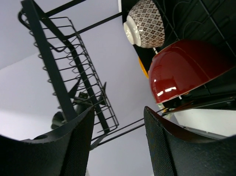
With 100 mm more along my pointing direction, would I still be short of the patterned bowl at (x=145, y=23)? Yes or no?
Yes.
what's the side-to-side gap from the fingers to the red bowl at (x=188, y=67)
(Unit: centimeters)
From here, 8 cm to the right.
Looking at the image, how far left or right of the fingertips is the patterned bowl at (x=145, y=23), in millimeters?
52 mm to the right, roughly.
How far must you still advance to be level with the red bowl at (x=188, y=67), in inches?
Approx. 2 in.
